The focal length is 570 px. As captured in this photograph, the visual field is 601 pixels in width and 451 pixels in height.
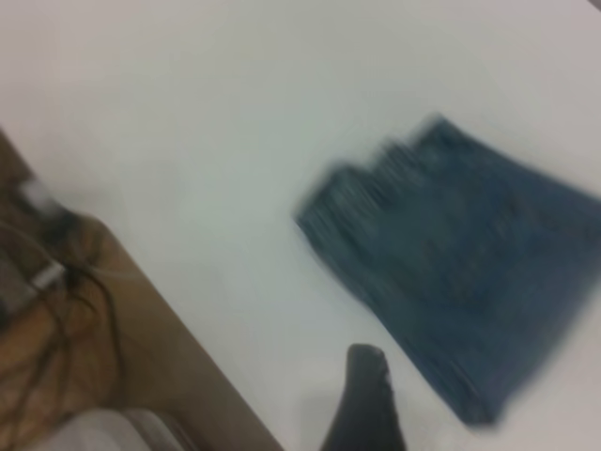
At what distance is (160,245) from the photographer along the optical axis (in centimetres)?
59.4

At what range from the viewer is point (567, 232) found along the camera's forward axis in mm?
554

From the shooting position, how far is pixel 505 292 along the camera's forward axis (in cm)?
54.3

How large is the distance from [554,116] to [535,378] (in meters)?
0.270

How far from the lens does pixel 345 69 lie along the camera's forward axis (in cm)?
63.7

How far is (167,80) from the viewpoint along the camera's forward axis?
64.9 cm

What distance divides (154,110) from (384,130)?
0.836ft

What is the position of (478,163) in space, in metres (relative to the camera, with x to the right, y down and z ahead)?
(0.186, -0.068, 0.585)

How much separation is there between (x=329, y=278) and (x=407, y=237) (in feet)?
0.288

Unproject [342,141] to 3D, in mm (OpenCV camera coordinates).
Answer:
(50, -95, 612)

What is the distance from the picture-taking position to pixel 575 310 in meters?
0.535

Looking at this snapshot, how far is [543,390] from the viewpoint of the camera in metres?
0.528

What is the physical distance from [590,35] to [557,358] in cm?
35.4

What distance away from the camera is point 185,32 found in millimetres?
666

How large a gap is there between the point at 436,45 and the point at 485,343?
328 millimetres

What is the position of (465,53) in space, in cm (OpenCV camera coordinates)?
(18.6, -19.5, 63.3)

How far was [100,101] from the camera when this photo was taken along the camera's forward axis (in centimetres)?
64.7

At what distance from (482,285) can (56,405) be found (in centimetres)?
42.7
